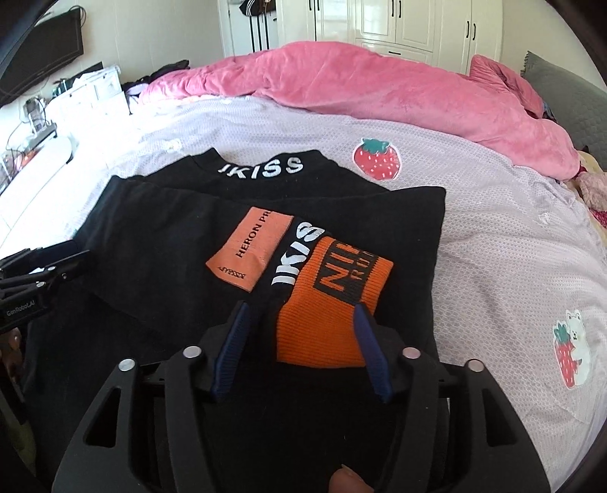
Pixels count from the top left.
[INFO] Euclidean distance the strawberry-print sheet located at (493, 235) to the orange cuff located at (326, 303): 19.1 cm
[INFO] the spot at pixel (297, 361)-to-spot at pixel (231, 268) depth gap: 4.6 cm
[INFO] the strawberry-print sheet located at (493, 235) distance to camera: 17.7 cm
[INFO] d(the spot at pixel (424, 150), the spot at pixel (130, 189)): 38.5 cm
